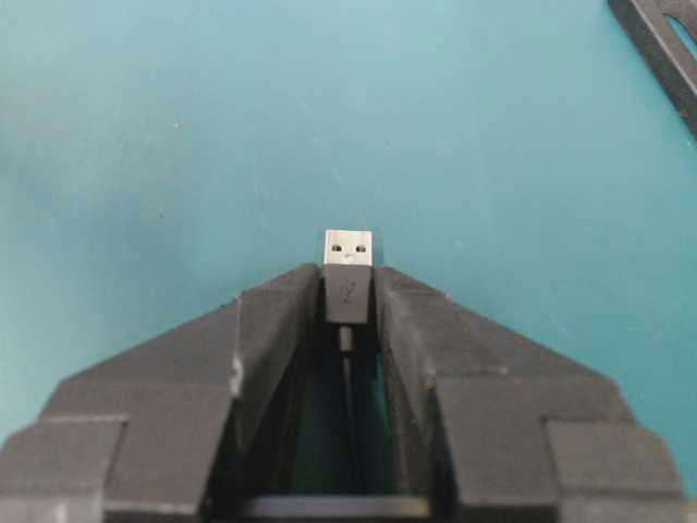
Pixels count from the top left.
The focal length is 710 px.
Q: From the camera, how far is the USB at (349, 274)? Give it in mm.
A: It's roughly 160 mm from the lens.
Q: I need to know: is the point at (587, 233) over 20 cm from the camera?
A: no
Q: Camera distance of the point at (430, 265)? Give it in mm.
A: About 150 mm.
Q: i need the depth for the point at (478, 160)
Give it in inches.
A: 6.4 in or so.
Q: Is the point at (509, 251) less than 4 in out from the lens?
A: no
